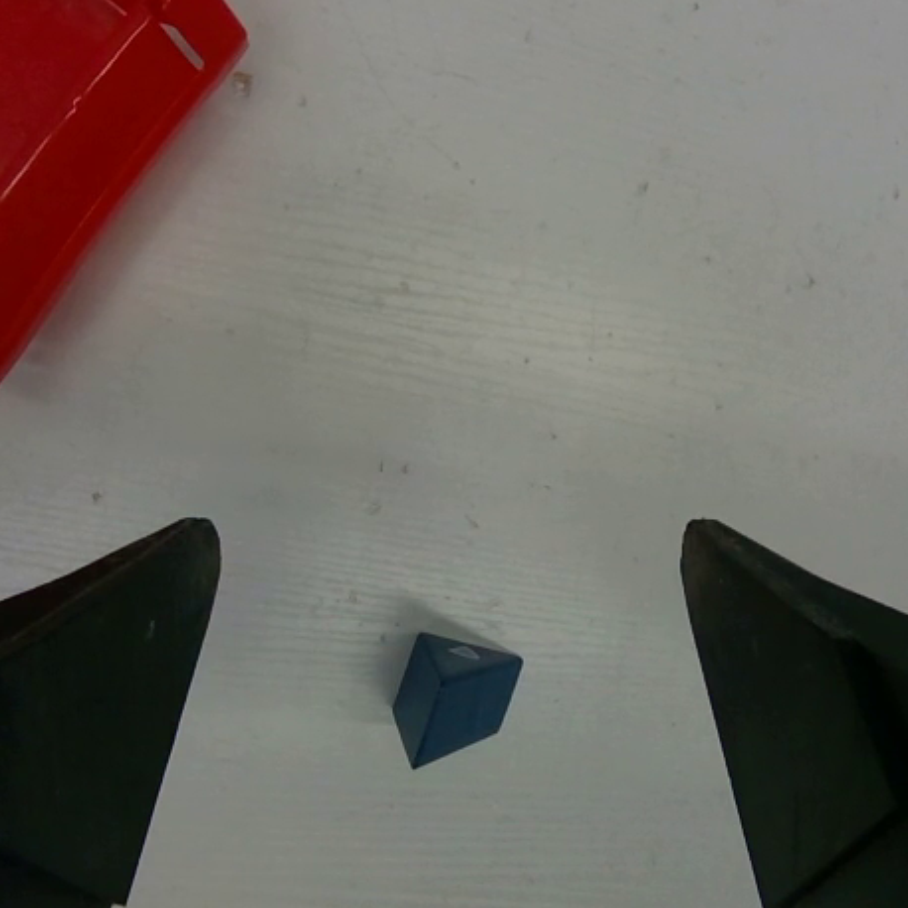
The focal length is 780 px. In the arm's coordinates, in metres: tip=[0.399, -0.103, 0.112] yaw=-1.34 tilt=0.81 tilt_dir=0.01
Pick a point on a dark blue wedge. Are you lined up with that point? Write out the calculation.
Dark blue wedge: pixel (454, 696)
Spot straight below the gripper: (379, 502)
Error right in the image ≈ 0.020 m
Error up in the image ≈ -0.057 m
Image right, in the arm's axes = (cos(yaw), sin(yaw)) = (cos(-1.34), sin(-1.34)) = (0.229, -0.973)
Image up, in the arm's axes = (-sin(yaw), cos(yaw)) = (0.973, 0.229)
Move = error right × image right + error up × image up = 0.020 × (0.229, -0.973) + (-0.057) × (0.973, 0.229) = (-0.051, -0.033) m
Target = tip + move = (0.399, -0.103) + (-0.051, -0.033) = (0.348, -0.136) m
Length of the move = √((-0.051)² + (-0.033)²) = 0.061 m
Lined up (within 0.02 m)? 0.061 ≥ 0.02, so no
